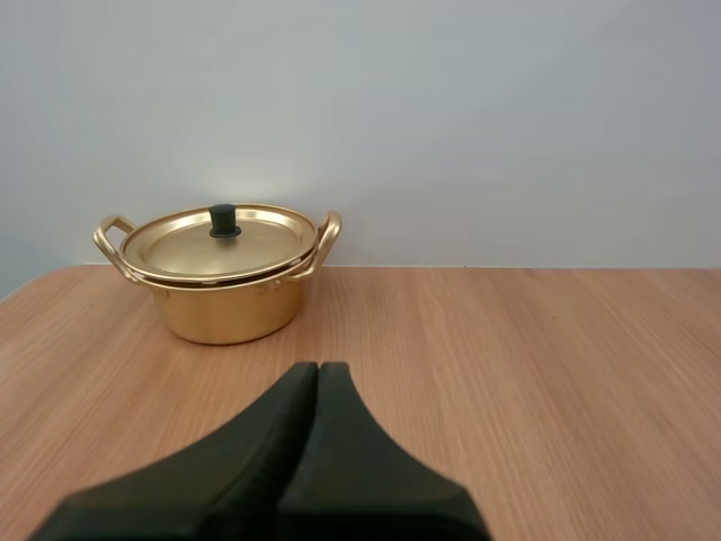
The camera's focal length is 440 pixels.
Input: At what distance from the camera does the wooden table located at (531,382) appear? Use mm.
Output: approx. 339 millimetres
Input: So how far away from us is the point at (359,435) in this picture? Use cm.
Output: approx. 7.6 centimetres
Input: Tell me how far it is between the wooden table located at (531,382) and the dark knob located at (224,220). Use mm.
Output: approx. 287 millimetres
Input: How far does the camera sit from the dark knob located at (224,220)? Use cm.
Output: approx. 38.2 centimetres
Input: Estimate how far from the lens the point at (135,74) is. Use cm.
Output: approx. 41.0 centimetres
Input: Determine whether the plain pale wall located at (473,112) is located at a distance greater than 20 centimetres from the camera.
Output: yep
